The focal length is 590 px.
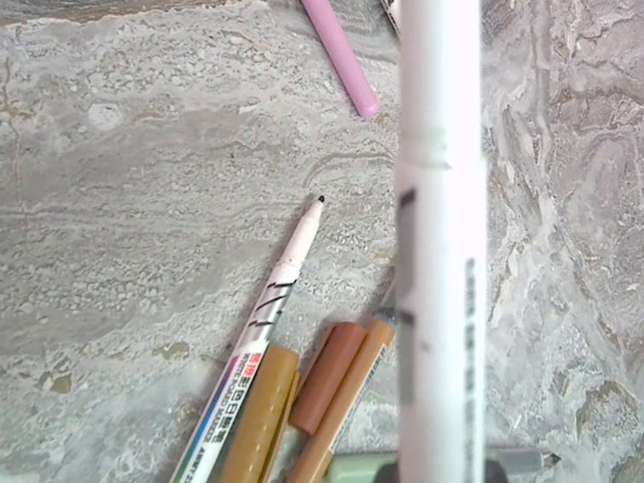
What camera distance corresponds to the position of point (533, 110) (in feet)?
1.10

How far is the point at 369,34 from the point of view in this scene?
291mm

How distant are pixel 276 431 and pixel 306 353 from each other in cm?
3.0

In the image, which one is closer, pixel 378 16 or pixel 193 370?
pixel 193 370

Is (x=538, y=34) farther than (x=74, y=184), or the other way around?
(x=538, y=34)

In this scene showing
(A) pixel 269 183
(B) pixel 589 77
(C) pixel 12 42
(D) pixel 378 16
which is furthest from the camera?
(B) pixel 589 77

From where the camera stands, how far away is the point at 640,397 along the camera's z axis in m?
0.33

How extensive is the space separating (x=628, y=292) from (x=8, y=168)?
322 mm

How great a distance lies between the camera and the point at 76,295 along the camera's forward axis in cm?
21.7

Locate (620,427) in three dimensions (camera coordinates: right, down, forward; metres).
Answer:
(0.168, 0.098, 0.320)

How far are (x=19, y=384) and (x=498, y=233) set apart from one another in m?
0.21

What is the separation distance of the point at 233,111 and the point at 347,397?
0.384ft

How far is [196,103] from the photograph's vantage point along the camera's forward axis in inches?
9.65

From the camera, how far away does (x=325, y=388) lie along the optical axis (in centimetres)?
23.9

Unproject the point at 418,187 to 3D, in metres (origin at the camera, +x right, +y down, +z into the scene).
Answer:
(0.011, -0.006, 0.064)

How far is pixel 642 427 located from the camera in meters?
0.33

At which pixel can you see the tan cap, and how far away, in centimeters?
(253,438), 22.4 centimeters

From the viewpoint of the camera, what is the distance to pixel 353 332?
0.25 m
